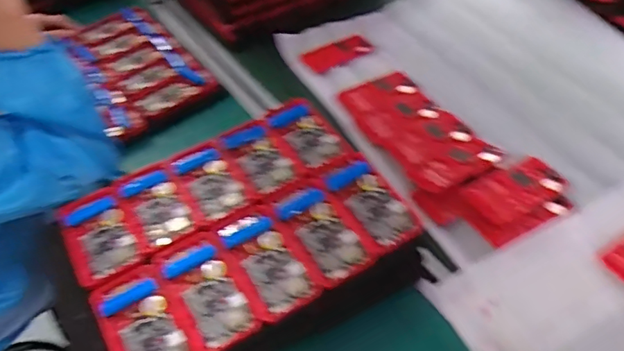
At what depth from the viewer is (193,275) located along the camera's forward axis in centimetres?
51.9

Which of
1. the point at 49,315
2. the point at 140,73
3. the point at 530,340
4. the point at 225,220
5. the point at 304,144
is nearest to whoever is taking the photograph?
the point at 530,340

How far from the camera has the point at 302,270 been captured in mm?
516

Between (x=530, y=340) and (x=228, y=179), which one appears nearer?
(x=530, y=340)

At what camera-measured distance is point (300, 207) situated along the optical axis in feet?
1.836

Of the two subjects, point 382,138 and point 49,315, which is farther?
point 49,315

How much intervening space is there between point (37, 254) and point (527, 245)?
27.47 inches

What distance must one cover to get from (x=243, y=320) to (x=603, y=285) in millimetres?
356

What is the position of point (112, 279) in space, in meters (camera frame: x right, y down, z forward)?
(-0.195, 0.102, 0.519)

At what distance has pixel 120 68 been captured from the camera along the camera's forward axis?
85.0cm

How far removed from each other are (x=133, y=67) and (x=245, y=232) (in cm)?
44.3

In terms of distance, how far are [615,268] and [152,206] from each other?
0.488 metres

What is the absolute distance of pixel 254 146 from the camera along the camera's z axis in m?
0.627

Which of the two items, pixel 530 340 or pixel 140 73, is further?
pixel 140 73

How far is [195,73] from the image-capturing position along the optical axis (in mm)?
824

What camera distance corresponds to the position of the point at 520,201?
607mm

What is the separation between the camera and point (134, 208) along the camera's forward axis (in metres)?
0.576

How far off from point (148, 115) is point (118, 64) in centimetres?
14.1

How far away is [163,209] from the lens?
0.573m

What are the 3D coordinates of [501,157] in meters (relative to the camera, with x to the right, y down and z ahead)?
(0.232, -0.022, 0.648)

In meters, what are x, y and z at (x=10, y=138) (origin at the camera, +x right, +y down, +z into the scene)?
(-0.337, -0.041, 0.591)

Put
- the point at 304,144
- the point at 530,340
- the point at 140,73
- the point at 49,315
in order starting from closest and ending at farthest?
the point at 530,340 < the point at 304,144 < the point at 140,73 < the point at 49,315

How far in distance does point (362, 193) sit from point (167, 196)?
0.215 m
